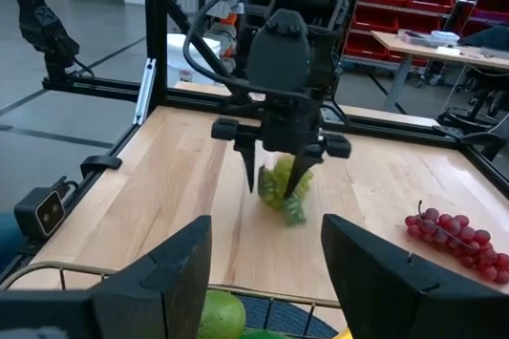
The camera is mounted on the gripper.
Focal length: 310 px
the green bumpy fruit at (222, 315) distance from fingertips:
88 millimeters
